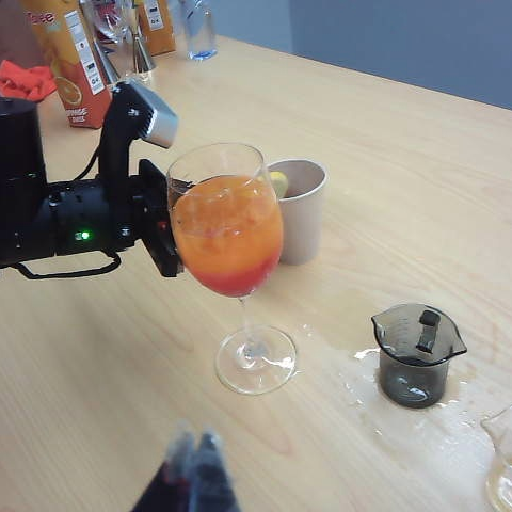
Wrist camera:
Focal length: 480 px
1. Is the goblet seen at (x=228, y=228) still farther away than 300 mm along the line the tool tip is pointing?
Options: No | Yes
No
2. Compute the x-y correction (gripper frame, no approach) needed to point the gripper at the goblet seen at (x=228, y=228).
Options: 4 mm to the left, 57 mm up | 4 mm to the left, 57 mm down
4 mm to the left, 57 mm down
